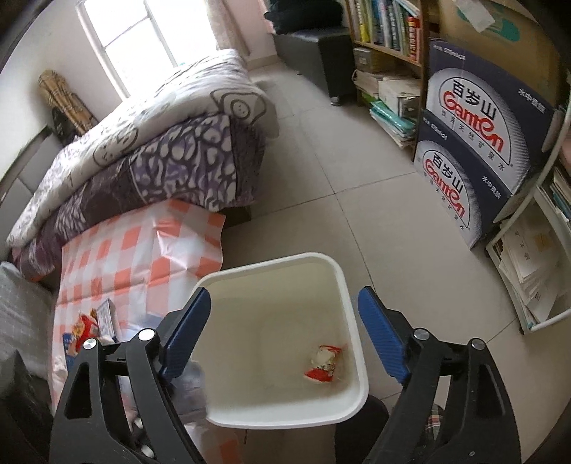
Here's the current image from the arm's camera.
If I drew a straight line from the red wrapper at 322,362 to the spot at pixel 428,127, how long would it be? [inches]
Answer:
26.4 inches
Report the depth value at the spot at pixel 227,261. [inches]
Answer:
25.2 inches
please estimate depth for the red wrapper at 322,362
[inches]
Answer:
15.3 inches
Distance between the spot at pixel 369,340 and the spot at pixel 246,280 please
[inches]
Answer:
12.8 inches
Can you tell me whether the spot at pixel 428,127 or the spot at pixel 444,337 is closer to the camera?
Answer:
The spot at pixel 444,337
